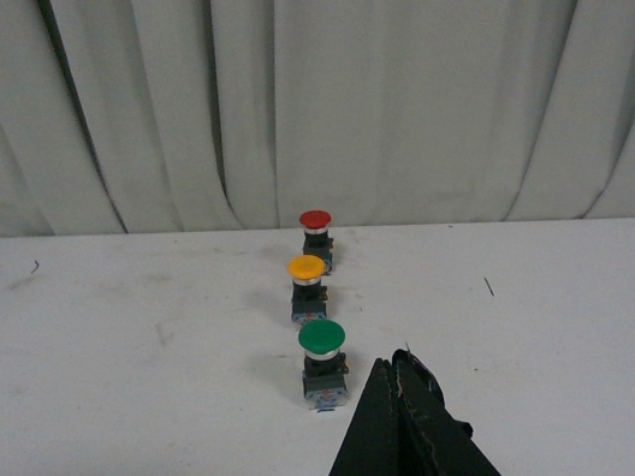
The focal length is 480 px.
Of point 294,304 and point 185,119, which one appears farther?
point 185,119

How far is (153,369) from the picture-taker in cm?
47.5

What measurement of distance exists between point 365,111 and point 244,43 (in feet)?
0.53

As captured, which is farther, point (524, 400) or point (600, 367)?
point (600, 367)

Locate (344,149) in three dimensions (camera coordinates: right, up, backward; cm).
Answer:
(3.6, 11.5, -63.2)

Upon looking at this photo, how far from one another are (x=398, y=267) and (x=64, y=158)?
0.46 meters

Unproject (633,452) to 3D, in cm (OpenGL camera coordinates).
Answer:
(25.2, -17.2, -36.3)

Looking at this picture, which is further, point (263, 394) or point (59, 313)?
point (59, 313)

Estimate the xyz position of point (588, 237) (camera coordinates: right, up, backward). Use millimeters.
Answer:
(377, 1, -651)

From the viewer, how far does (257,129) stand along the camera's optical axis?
2.035 feet

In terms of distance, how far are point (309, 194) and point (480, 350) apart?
0.32 metres

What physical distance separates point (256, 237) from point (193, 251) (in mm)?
92

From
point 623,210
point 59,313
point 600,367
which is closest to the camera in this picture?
point 600,367

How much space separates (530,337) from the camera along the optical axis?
486 mm

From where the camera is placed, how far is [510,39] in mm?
556

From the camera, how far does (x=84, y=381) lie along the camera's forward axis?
46.6 centimetres

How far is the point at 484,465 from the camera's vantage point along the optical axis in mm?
66

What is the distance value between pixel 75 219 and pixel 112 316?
0.753 ft

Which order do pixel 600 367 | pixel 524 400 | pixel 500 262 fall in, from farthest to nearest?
pixel 500 262 > pixel 600 367 > pixel 524 400

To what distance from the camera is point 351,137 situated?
62.2 centimetres

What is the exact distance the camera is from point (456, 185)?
0.66 metres

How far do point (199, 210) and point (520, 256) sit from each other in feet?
1.47

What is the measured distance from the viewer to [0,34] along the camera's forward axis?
56.1 centimetres
